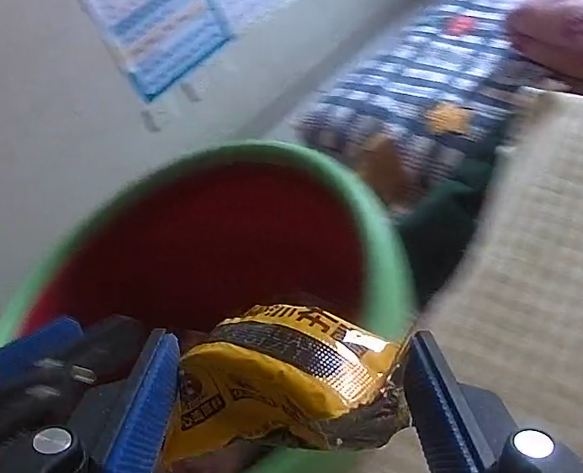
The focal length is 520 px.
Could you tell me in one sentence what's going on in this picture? A gripper is holding a crumpled, shiny yellow and black wrapper over a round container with a green rim and a dark red inside.
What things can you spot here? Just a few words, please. Wrapper, round container, gripper, patterned fabric, wall
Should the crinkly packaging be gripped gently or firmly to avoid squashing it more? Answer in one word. Gently
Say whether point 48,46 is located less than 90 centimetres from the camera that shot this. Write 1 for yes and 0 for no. 0
